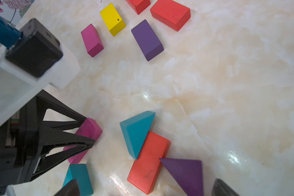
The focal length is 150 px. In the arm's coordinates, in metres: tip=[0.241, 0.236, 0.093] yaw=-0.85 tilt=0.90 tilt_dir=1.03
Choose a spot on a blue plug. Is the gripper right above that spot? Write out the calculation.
Blue plug: pixel (6, 34)
Where the gripper would land: (172, 181)
Error right in the image ≈ -0.070 m
Error up in the image ≈ 0.085 m
Image right, in the arm's axes = (cos(yaw), sin(yaw)) = (cos(-0.85), sin(-0.85)) = (0.660, -0.751)
Image up, in the arm's axes = (-sin(yaw), cos(yaw)) = (0.751, 0.660)
Move = error right · image right + error up · image up = -0.070 · (0.660, -0.751) + 0.085 · (0.751, 0.660) = (0.018, 0.109) m
New position = tip + move = (0.241, 0.236) + (0.018, 0.109) = (0.259, 0.345) m
Length of the move = √(0.018² + 0.109²) = 0.110 m
Lined up (within 0.02 m)? 0.110 ≥ 0.02, so no
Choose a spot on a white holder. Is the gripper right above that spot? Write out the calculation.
White holder: pixel (15, 82)
Where the gripper would land: (172, 181)
Error right in the image ≈ -0.093 m
Error up in the image ≈ 0.070 m
Image right, in the arm's axes = (cos(yaw), sin(yaw)) = (cos(-0.85), sin(-0.85)) = (0.660, -0.751)
Image up, in the arm's axes = (-sin(yaw), cos(yaw)) = (0.751, 0.660)
Move = error right · image right + error up · image up = -0.093 · (0.660, -0.751) + 0.070 · (0.751, 0.660) = (-0.009, 0.116) m
New position = tip + move = (0.241, 0.236) + (-0.009, 0.116) = (0.232, 0.352) m
Length of the move = √((-0.009)² + 0.116²) = 0.116 m
Lined up (within 0.02 m)? 0.116 ≥ 0.02, so no
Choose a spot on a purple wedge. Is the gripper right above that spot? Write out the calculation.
Purple wedge: pixel (187, 178)
Where the gripper would land: (172, 181)
Error right in the image ≈ 0.020 m
Error up in the image ≈ 0.005 m
Image right, in the arm's axes = (cos(yaw), sin(yaw)) = (cos(-0.85), sin(-0.85)) = (0.660, -0.751)
Image up, in the arm's axes = (-sin(yaw), cos(yaw)) = (0.751, 0.660)
Move = error right · image right + error up · image up = 0.020 · (0.660, -0.751) + 0.005 · (0.751, 0.660) = (0.017, -0.012) m
New position = tip + move = (0.241, 0.236) + (0.017, -0.012) = (0.258, 0.224) m
Length of the move = √(0.017² + (-0.012)²) = 0.021 m
Lined up (within 0.02 m)? 0.021 ≥ 0.02, so no
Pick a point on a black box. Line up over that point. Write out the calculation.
Black box: pixel (33, 49)
Where the gripper would land: (172, 181)
Error right in the image ≈ -0.060 m
Error up in the image ≈ 0.080 m
Image right, in the arm's axes = (cos(yaw), sin(yaw)) = (cos(-0.85), sin(-0.85)) = (0.660, -0.751)
Image up, in the arm's axes = (-sin(yaw), cos(yaw)) = (0.751, 0.660)
Move = error right · image right + error up · image up = -0.060 · (0.660, -0.751) + 0.080 · (0.751, 0.660) = (0.020, 0.098) m
New position = tip + move = (0.241, 0.236) + (0.020, 0.098) = (0.261, 0.334) m
Length of the move = √(0.020² + 0.098²) = 0.100 m
Already lined up (within 0.02 m)? 0.100 ≥ 0.02, so no
